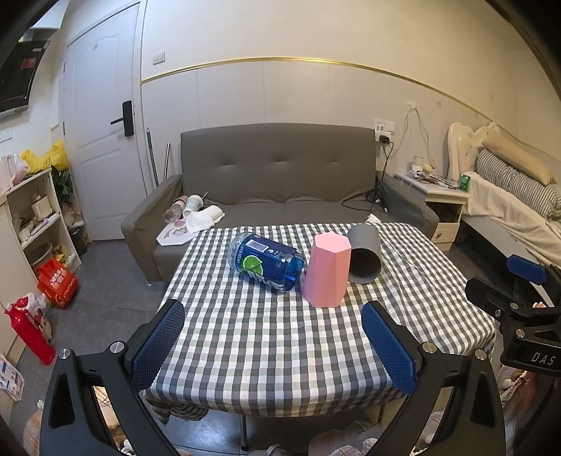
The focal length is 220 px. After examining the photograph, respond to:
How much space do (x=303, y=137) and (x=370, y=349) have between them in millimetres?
1124

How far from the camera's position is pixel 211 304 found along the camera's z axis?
0.311 meters

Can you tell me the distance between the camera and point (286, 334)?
263 mm

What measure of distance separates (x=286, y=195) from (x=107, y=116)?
140.4 centimetres

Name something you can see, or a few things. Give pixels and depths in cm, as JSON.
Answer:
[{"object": "grey cup", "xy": [365, 258], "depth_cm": 37.4}, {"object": "blue plastic bottle", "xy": [265, 260], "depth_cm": 31.3}, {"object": "nightstand", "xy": [442, 207], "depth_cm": 119.0}, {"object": "grey sofa", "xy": [281, 186], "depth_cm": 118.5}, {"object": "pink faceted cup", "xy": [327, 270], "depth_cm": 27.2}, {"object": "checked table", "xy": [274, 337], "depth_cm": 26.0}]

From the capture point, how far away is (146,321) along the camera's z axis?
0.856 m

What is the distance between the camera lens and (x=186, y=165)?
3.736 feet

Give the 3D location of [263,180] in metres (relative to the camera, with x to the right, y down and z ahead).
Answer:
(-0.050, -0.333, 1.174)

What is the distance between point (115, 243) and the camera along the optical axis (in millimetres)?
1475

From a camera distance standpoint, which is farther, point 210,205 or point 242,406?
point 210,205

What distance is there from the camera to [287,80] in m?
1.006

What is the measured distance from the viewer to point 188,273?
0.374m

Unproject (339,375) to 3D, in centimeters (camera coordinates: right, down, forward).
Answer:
(7.6, 15.4, 20.4)

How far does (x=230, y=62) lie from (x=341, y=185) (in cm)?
100.4

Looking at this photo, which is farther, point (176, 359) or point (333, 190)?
point (333, 190)

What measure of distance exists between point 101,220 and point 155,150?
2.728ft

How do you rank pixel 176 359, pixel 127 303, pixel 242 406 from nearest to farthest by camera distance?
pixel 242 406 < pixel 176 359 < pixel 127 303

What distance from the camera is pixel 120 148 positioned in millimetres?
1131
